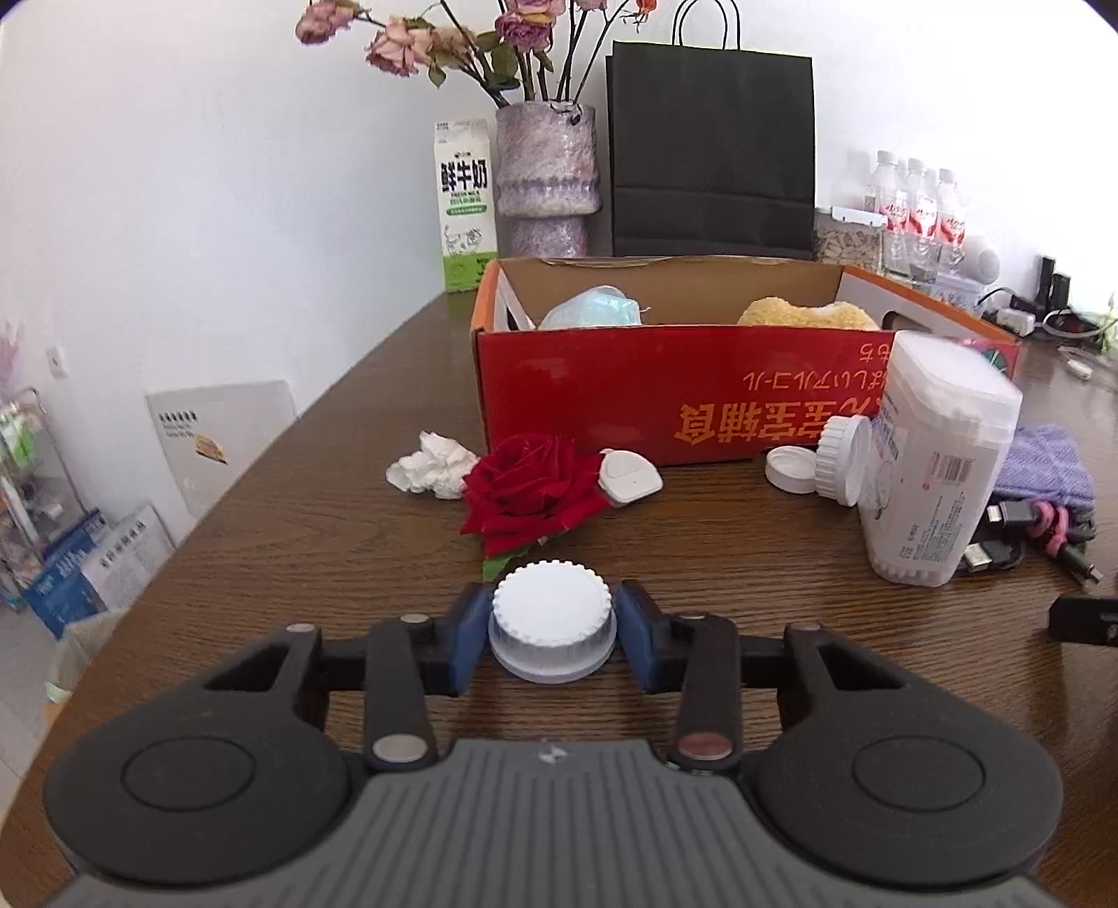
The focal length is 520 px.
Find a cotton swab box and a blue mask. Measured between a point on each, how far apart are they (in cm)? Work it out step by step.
Cotton swab box: pixel (937, 460), depth ≈ 13.5 cm
Blue mask: pixel (592, 311), depth ≈ 22.9 cm
Difference across the image ≈ 12.6 cm
Depth difference = 22.9 − 13.5 = 9.4 cm
Distance = √(difference across the image² + depth difference²) = √(12.6² + 9.4²) = 15.7 cm
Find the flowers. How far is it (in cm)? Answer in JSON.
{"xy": [418, 42], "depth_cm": 39.7}
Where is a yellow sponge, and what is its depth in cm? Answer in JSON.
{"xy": [806, 314], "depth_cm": 30.3}
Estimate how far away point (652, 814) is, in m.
0.047
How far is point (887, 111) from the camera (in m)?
0.523
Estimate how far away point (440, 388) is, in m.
0.356
